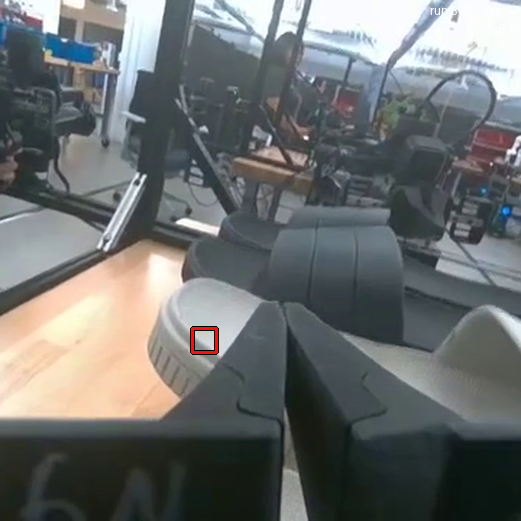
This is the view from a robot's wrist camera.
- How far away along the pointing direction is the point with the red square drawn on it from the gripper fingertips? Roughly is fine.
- 2 inches
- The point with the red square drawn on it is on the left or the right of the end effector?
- left
